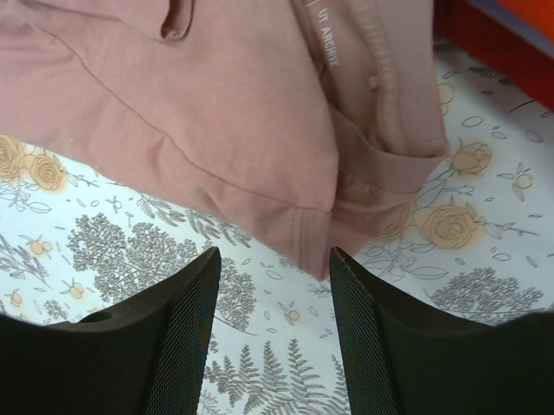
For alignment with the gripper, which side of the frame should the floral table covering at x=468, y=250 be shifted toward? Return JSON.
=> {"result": "left"}
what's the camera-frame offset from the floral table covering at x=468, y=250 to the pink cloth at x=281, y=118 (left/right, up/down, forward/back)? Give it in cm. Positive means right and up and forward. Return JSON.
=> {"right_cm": -10.8, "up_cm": 6.8, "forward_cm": -2.7}
